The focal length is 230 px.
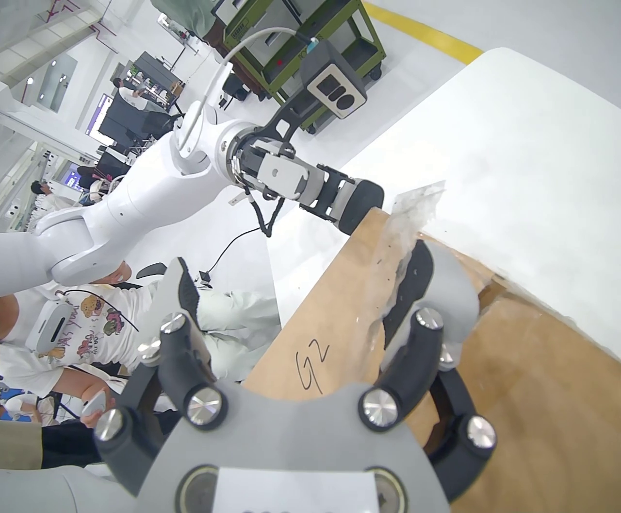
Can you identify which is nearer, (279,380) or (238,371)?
(279,380)

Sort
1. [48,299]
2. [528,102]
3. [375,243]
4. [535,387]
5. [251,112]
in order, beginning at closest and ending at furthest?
[535,387]
[375,243]
[528,102]
[48,299]
[251,112]

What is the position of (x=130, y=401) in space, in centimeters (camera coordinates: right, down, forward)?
(-5.0, 4.7, 6.6)

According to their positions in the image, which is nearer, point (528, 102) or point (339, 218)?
point (339, 218)

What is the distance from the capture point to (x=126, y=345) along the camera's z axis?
2.621 ft

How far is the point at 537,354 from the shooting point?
117 millimetres

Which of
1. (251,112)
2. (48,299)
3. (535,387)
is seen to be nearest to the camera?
(535,387)

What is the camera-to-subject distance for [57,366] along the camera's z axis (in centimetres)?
66.8

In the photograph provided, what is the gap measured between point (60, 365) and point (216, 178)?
0.853 m

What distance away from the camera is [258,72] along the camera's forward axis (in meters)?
1.308

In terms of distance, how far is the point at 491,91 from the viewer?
1.089ft

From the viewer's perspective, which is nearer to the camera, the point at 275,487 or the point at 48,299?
the point at 275,487

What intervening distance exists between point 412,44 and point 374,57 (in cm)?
31.6

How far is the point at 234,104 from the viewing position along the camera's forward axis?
295.1 centimetres

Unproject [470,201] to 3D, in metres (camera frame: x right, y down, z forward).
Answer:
(0.246, -0.065, 0.316)

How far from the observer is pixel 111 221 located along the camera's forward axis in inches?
12.58

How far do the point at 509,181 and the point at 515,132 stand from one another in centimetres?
7.7

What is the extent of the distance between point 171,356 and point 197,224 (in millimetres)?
2511

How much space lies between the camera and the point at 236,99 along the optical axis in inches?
110.16

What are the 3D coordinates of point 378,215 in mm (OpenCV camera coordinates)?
(76, -30, 221)

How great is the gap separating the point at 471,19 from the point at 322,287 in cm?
184.3

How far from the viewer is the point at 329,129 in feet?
5.086

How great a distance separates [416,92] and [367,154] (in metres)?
1.096
